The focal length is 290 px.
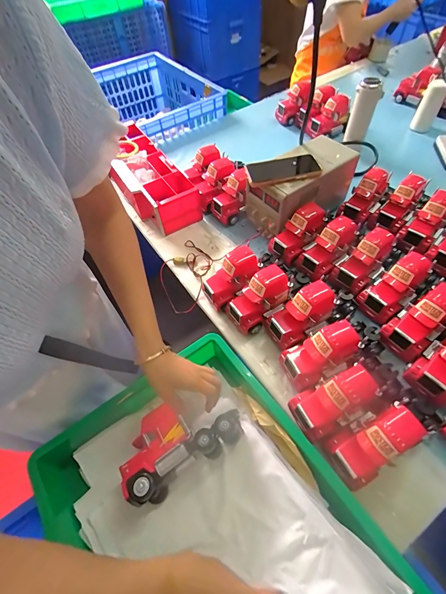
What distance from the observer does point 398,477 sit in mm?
456

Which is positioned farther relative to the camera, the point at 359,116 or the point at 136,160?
the point at 359,116

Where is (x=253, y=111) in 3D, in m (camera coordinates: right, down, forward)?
(0.124, -0.756, 1.176)

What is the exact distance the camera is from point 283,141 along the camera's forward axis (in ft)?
3.549

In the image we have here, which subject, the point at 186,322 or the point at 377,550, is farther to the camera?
the point at 186,322

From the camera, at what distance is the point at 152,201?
0.741 m

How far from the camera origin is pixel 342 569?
0.390 meters

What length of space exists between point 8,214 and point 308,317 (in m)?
0.460

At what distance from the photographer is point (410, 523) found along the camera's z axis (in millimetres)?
429

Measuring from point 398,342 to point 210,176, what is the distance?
0.608 meters

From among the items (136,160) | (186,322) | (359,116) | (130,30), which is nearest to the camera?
(186,322)

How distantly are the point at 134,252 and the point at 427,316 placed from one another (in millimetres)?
515

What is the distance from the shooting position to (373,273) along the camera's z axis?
0.653 metres

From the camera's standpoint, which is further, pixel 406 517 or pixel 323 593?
pixel 406 517

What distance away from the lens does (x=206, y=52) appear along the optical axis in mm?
2225

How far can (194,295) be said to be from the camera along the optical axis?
0.684 meters

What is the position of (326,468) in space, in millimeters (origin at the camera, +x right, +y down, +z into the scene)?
(151, 251, 422)

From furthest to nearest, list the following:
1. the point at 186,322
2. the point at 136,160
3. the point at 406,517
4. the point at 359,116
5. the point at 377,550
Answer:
the point at 359,116, the point at 136,160, the point at 186,322, the point at 406,517, the point at 377,550

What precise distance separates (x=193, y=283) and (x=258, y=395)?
12.41 inches

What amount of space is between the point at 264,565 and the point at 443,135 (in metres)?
1.293

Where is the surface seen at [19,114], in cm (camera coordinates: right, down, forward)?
(-13.9, -12.5, 19.8)

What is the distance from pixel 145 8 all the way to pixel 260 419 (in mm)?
2662

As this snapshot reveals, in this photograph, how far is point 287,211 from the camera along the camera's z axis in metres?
0.681
